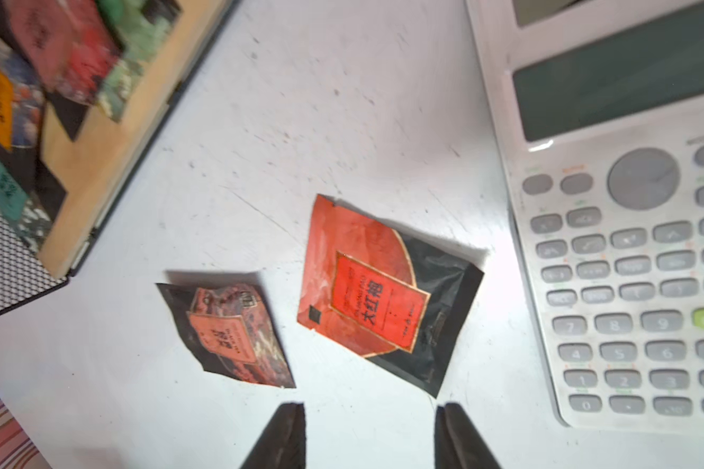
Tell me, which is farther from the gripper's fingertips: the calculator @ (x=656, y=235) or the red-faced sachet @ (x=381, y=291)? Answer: the calculator
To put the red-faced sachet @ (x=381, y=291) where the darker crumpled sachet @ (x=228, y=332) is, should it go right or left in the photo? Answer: left
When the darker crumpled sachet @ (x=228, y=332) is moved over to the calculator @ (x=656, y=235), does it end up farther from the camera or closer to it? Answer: closer
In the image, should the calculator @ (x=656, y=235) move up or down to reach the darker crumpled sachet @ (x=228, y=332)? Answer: down
